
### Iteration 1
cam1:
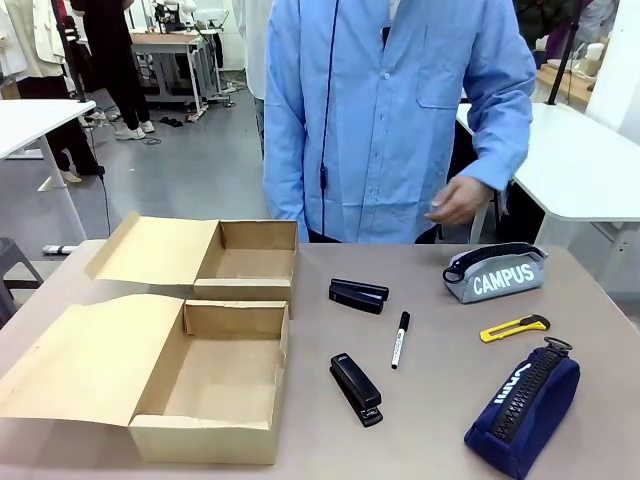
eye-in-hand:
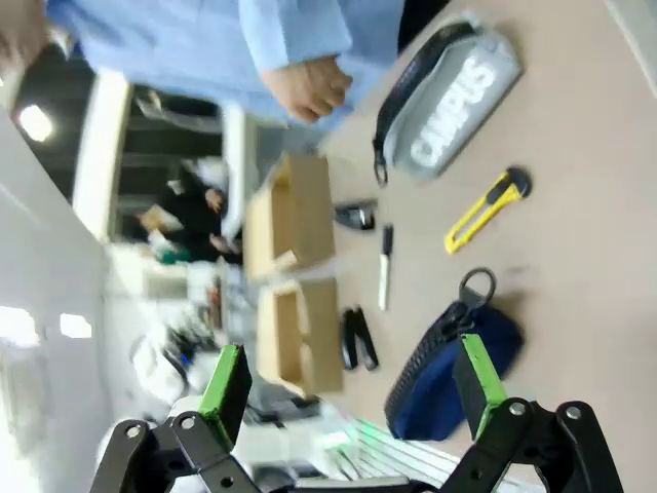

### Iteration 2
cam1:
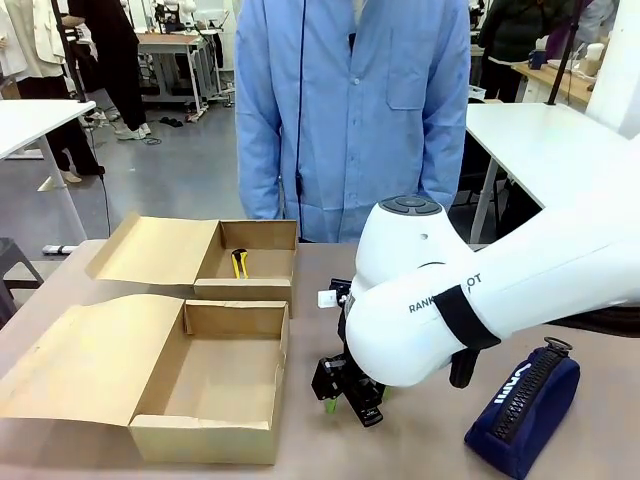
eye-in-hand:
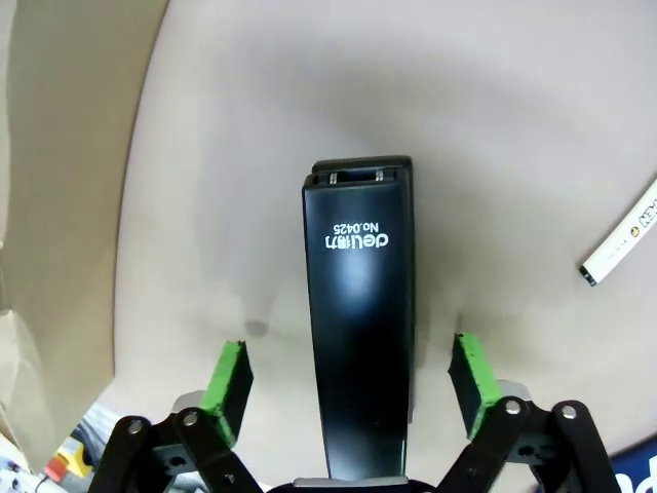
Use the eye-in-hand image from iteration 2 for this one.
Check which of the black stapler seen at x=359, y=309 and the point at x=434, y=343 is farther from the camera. The point at x=434, y=343.
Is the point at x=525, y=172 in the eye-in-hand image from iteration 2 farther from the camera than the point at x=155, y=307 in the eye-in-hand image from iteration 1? No.
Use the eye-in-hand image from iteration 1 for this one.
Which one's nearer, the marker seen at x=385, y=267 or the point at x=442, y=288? The point at x=442, y=288.
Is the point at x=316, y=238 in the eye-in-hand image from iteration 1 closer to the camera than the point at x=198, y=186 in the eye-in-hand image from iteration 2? No.
